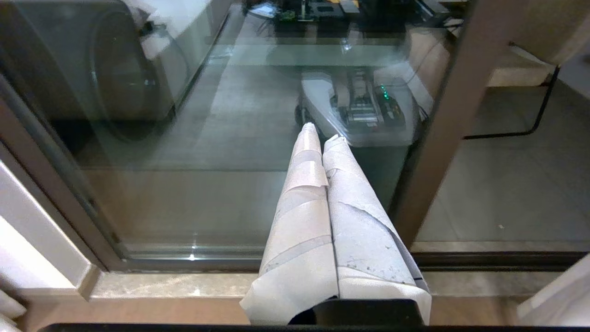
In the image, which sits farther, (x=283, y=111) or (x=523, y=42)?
(x=523, y=42)

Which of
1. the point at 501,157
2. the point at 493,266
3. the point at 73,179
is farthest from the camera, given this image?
the point at 501,157

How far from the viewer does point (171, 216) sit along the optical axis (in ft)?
2.901

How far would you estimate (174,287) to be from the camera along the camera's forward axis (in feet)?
3.308

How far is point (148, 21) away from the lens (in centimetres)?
50.8

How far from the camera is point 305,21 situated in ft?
1.659

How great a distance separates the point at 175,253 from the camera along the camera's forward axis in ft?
3.365

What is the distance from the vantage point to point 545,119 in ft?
5.699

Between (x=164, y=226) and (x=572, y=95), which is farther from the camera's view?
(x=572, y=95)

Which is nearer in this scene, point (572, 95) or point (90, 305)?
point (90, 305)

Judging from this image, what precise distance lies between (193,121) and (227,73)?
5.59 inches

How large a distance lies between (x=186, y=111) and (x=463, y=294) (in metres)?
1.015

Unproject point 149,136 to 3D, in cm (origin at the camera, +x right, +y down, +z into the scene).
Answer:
(-32.8, -8.2, 67.5)

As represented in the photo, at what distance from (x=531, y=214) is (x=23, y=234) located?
1.780 meters

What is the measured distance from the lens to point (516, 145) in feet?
5.174

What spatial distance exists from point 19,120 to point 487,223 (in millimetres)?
1541

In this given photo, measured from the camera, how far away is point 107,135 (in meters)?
0.667

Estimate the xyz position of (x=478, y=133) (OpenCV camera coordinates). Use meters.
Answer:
(1.022, -0.216, 1.644)

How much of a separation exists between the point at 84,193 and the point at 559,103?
2511 mm

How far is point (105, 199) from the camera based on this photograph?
2.662 ft

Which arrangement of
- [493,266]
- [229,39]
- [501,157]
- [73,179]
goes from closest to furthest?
[229,39] < [73,179] < [493,266] < [501,157]

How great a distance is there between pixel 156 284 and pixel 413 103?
3.202 ft

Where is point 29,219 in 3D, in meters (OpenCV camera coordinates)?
(-0.664, 0.117, 0.744)
